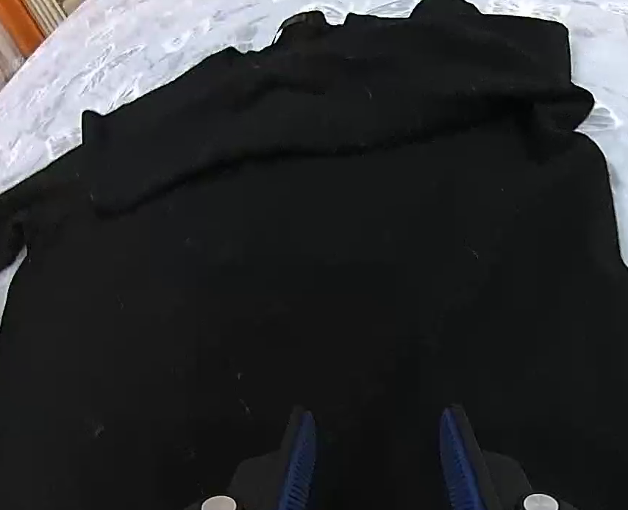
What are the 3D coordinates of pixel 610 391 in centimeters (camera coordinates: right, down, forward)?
(10.8, 4.8, 13.5)

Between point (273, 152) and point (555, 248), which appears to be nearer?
point (555, 248)

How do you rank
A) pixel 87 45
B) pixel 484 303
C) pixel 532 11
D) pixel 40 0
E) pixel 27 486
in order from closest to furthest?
pixel 484 303, pixel 27 486, pixel 532 11, pixel 87 45, pixel 40 0

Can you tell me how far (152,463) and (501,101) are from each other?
0.261m

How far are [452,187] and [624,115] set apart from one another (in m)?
0.131

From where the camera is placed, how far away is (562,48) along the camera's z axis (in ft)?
0.842

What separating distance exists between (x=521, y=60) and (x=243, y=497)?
0.930 feet

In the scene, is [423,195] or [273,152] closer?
[423,195]

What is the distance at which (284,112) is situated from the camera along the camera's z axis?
29.3 cm

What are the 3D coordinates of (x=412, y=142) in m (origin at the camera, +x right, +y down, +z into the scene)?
(0.053, -0.062, 0.241)

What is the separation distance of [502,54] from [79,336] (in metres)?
0.317

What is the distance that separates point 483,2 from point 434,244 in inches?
11.21

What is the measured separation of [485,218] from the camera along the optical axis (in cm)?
19.6

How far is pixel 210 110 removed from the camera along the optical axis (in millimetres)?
331

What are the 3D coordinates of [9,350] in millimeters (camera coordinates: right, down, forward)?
(-216, 58, 262)

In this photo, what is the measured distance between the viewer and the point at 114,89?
47.5cm

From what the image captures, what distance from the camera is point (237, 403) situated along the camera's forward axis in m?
0.186

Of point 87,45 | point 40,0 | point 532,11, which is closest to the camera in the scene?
point 532,11

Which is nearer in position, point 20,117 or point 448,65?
point 448,65

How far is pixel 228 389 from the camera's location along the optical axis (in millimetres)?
192

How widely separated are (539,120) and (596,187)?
50 mm

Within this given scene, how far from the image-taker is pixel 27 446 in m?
0.213

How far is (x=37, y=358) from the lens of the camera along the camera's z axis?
24.7cm
